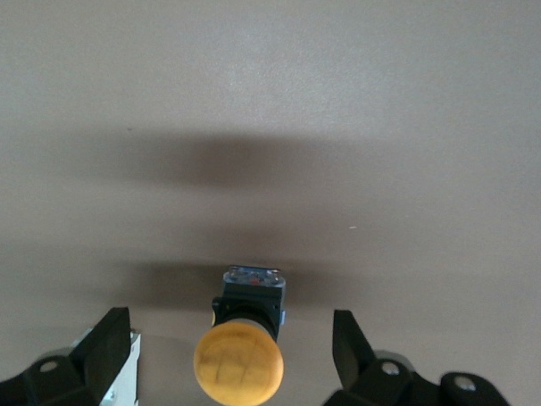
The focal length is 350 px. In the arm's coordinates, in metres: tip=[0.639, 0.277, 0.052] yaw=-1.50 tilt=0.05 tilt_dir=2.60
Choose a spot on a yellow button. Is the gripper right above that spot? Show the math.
Yellow button: pixel (238, 362)
Where the gripper would land: (234, 318)
Error right in the image ≈ 0.003 m
Error up in the image ≈ -0.007 m
Image right, in the arm's axes = (cos(yaw), sin(yaw)) = (cos(-1.50), sin(-1.50)) = (0.071, -0.997)
Image up, in the arm's axes = (-sin(yaw), cos(yaw)) = (0.997, 0.071)
Move = error right × image right + error up × image up = 0.003 × (0.071, -0.997) + (-0.007) × (0.997, 0.071) = (-0.007, -0.003) m
Goal = tip + move = (0.639, 0.277) + (-0.007, -0.003) = (0.632, 0.274) m
Distance to move = √((-0.007)² + (-0.003)²) = 0.008 m
Lined up (within 0.02 m)? 0.008 < 0.02, so yes
